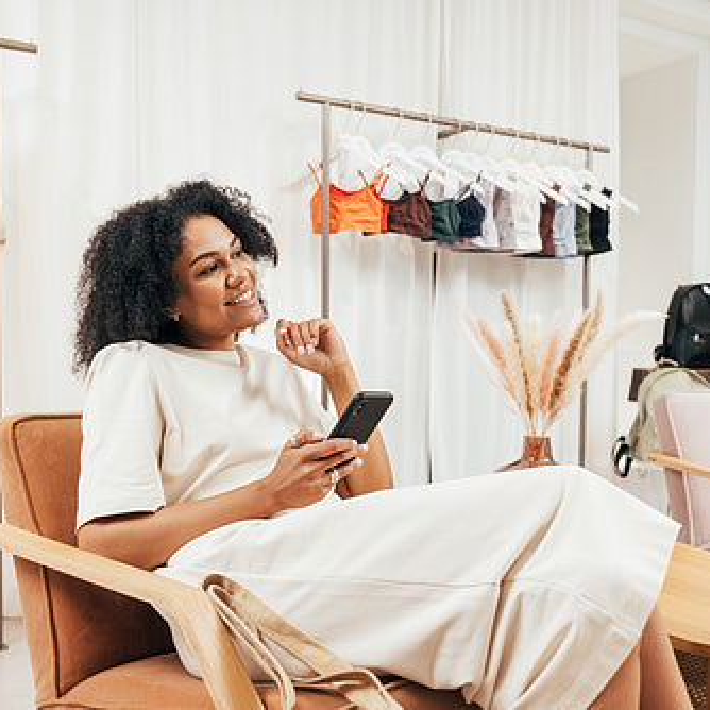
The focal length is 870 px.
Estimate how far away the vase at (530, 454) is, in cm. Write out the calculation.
Edges: (498, 470), (555, 461)
Actual size ≈ 10.6 cm
Size in the image = √((555 - 498)² + (470 - 461)²) = 58 px
Distance from the camera = focal length · actual size / size in the image = 870 · 10.6 / 58 = 159.0 cm
